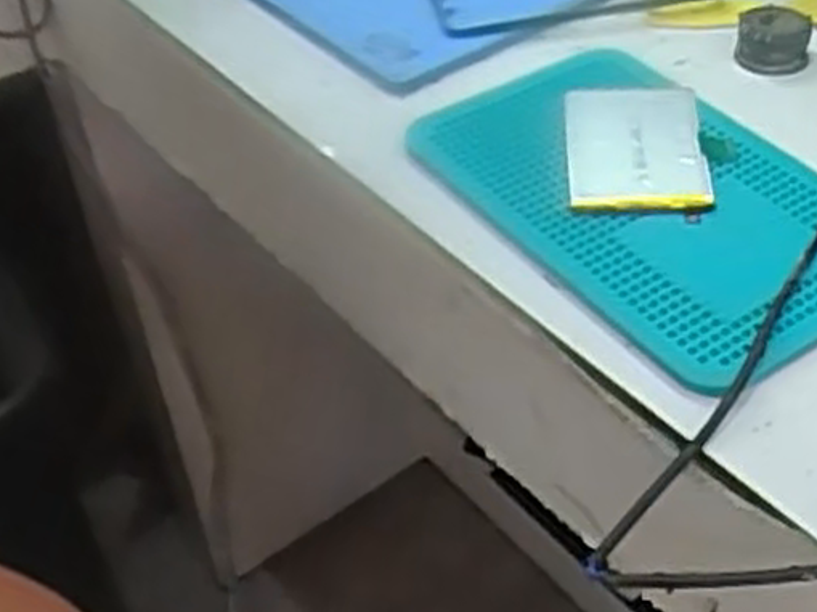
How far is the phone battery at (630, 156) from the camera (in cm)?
57.4
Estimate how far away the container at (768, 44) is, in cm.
65.1
